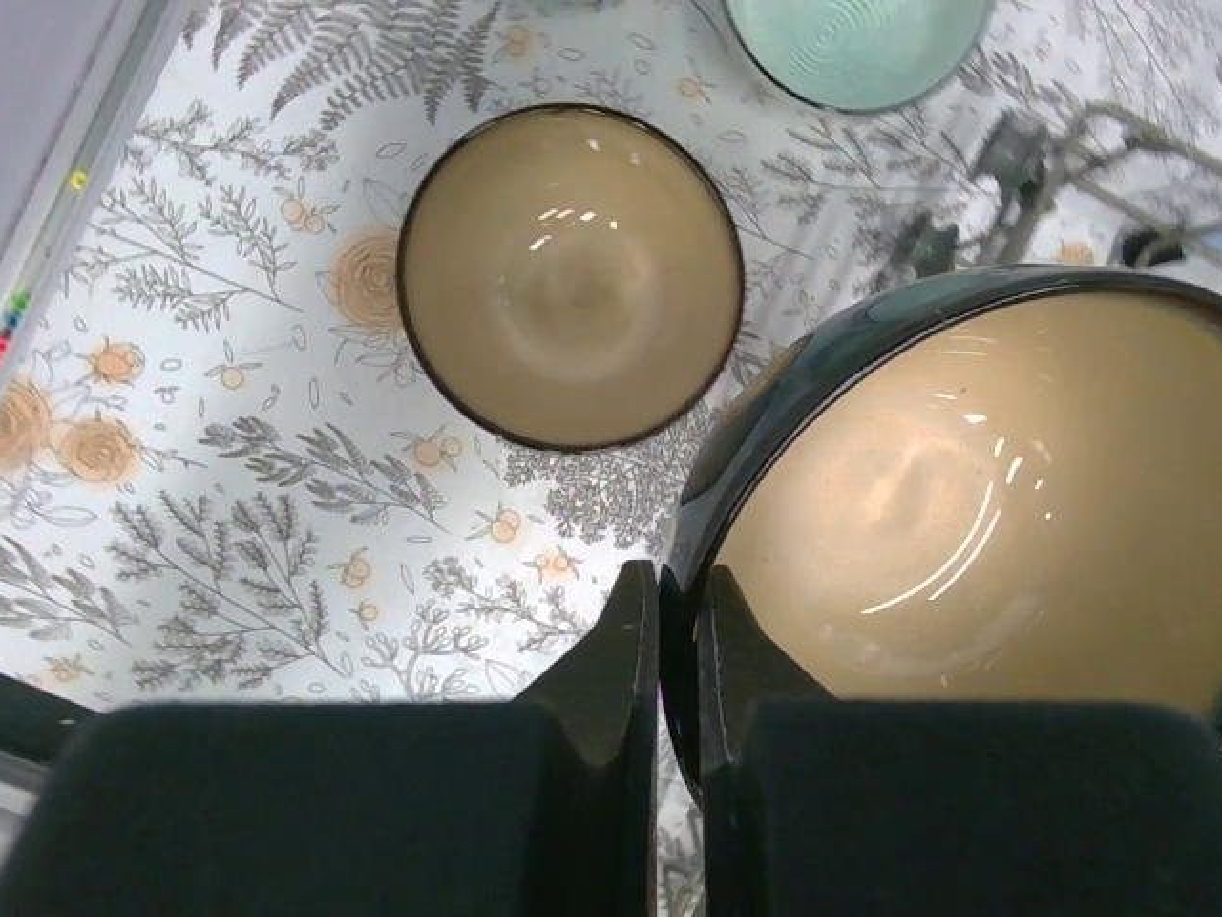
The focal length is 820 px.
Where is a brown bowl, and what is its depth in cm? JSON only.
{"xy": [569, 249], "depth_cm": 33.7}
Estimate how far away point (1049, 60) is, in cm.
39.0
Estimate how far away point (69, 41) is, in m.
0.35
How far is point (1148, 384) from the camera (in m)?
0.14
